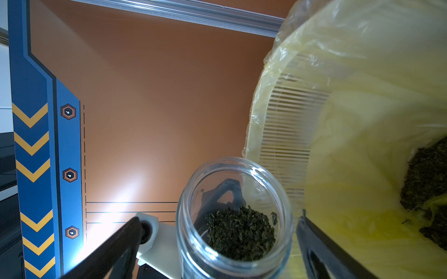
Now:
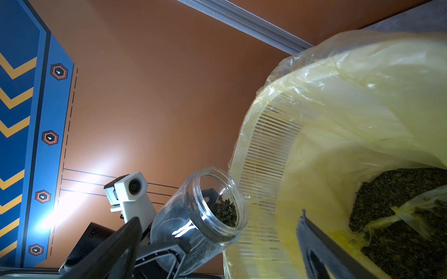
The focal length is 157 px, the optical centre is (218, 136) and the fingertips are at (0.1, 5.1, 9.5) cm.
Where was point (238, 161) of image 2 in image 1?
[254, 147]
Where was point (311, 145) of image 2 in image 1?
[344, 115]
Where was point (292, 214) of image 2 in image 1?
[325, 199]
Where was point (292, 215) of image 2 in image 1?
[325, 199]
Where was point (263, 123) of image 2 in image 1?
[278, 98]
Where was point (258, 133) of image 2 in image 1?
[272, 111]
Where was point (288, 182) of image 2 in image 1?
[318, 163]
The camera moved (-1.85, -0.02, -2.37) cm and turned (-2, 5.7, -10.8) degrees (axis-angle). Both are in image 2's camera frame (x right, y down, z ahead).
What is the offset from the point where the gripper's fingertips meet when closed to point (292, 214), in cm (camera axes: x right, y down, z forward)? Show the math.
Match in image 1: (325, 199)
Lens distortion: small
With the camera's turn undone = (325, 199) rotated by (2, -5.7, 10.8) degrees = (290, 206)
Parallax in y = 206 − 214 = -8 px, too small to triangulate
Depth ≈ 29.0 cm
Right of the camera ≈ 13.6 cm
Down from the camera ≈ 13.6 cm
From the fingertips = (right, down, depth) − fingertips = (13.6, 13.6, 29.0) − (0.1, 5.1, 9.5) = (13.5, 8.5, 19.5) cm
Would the fingertips close on that exact spot? no
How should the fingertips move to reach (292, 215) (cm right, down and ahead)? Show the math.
Match in image 1: (325, 199)
Lens distortion: small
With the camera's turn undone = (325, 199) rotated by (2, -5.7, 10.8) degrees = (290, 206)
Parallax in y = 206 − 215 = -9 px, too small to triangulate
Depth ≈ 29.0 cm
Right of the camera ≈ 13.7 cm
Down from the camera ≈ 13.7 cm
From the fingertips = (right, down, depth) − fingertips = (13.7, 13.7, 29.0) − (0.1, 5.1, 9.5) = (13.6, 8.6, 19.5) cm
Would the fingertips close on that exact spot? no
